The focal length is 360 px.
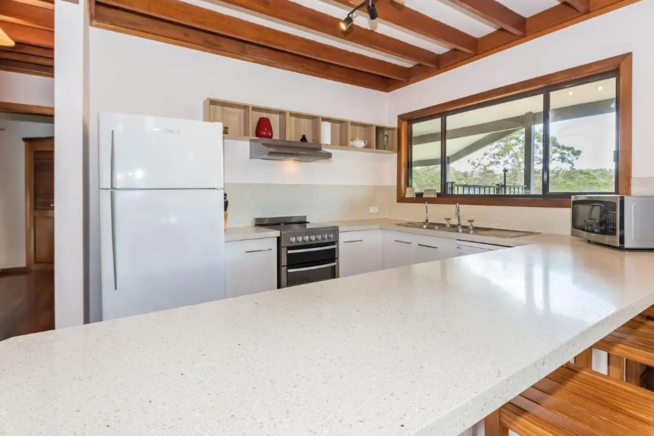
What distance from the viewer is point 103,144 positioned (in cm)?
242

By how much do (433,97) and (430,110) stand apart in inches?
5.6

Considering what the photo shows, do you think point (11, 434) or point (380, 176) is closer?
point (11, 434)

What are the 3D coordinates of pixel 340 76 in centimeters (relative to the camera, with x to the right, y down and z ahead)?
(18, -162, 399)

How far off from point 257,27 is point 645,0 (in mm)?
2914

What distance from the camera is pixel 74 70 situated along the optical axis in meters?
2.50

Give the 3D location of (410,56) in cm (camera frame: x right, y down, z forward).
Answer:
(86, -163, 342)

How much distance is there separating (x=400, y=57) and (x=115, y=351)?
136 inches

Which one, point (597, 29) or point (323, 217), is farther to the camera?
point (323, 217)

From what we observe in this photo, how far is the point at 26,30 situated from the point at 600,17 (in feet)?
15.3

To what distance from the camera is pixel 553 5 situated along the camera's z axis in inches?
99.9

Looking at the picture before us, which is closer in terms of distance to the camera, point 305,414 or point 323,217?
point 305,414

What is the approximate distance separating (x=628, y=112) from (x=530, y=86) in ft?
2.63

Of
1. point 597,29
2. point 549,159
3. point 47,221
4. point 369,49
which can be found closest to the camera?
point 597,29

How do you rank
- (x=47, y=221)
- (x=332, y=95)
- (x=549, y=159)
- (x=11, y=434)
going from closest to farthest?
(x=11, y=434) → (x=549, y=159) → (x=332, y=95) → (x=47, y=221)

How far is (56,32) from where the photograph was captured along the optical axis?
7.97 feet

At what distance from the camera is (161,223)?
8.40 ft

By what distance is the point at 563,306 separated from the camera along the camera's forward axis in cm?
91

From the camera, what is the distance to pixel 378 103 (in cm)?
443

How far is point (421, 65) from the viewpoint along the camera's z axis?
3822 millimetres

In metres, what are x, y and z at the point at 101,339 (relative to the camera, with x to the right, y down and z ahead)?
(-0.48, 0.25, 0.85)

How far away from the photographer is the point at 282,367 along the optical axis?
677 millimetres

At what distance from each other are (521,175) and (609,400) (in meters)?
2.47
